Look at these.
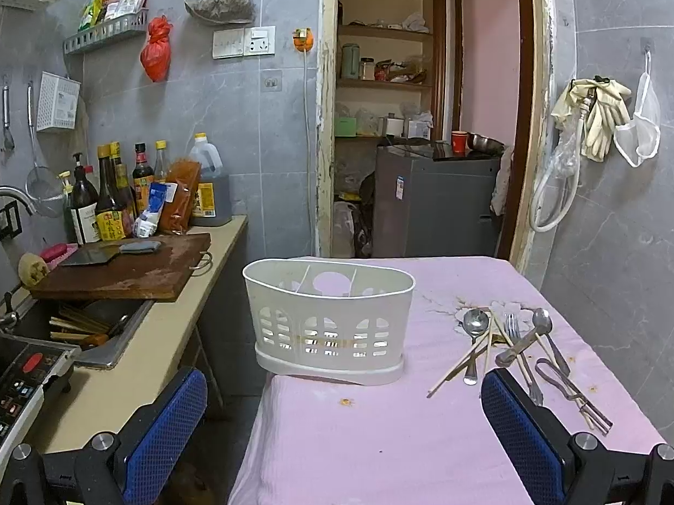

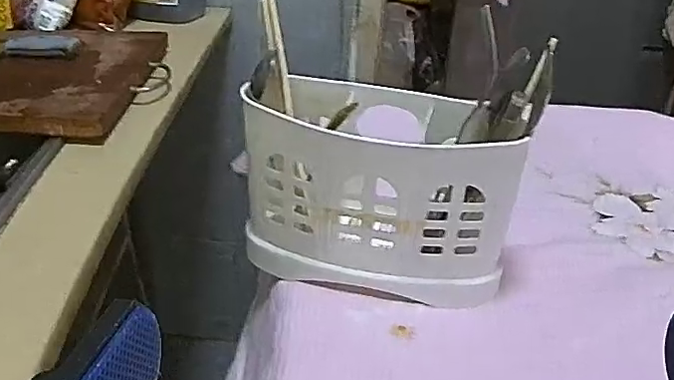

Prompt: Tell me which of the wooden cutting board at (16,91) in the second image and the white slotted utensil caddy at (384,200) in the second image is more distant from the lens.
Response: wooden cutting board

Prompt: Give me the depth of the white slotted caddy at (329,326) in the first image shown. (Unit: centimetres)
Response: 34.6

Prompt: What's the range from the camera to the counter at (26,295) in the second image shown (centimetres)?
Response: 33.7

